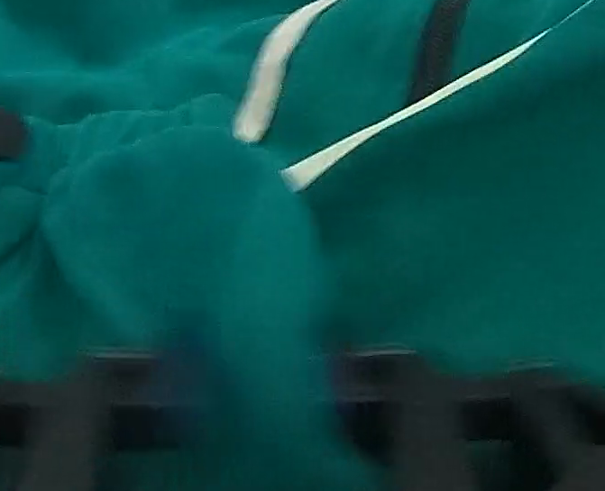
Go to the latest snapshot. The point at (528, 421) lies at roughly 76 millimetres from the camera.
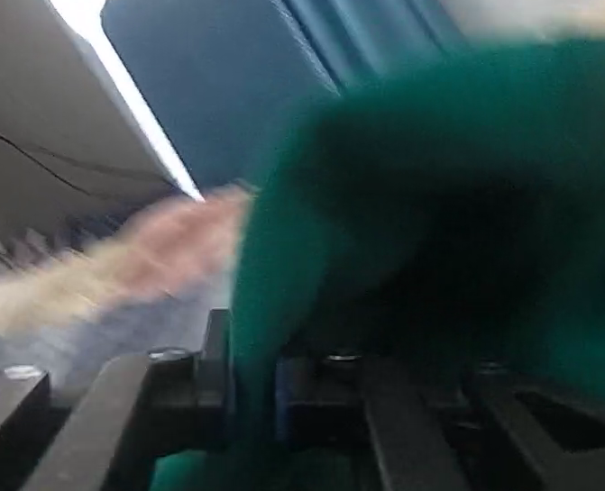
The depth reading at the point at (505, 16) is 1981 millimetres.
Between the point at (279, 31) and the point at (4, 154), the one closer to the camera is the point at (279, 31).
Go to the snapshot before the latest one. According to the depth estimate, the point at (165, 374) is 93 millimetres from the camera.
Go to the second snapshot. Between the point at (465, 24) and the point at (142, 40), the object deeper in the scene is the point at (465, 24).
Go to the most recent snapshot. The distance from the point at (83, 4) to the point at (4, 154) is 390 millimetres.
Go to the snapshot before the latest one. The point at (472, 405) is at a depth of 84 millimetres.
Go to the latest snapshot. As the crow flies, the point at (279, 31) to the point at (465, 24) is 1013 millimetres.
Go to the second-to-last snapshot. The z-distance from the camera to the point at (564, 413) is 78 millimetres.
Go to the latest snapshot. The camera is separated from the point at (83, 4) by 1359 millimetres.
